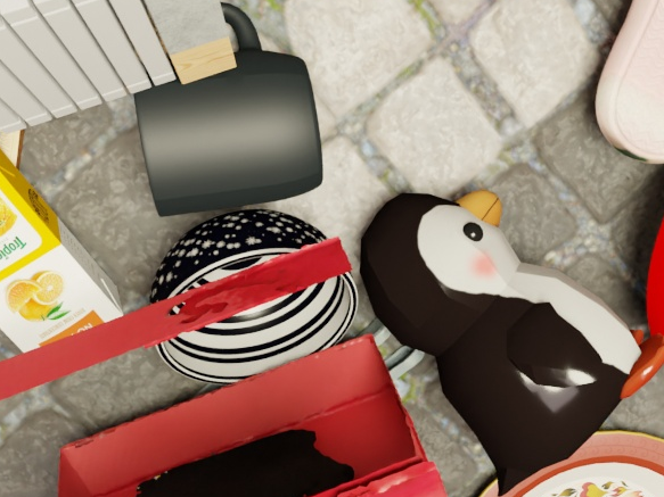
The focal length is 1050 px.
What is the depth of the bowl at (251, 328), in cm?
62.9
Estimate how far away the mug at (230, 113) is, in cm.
59.9
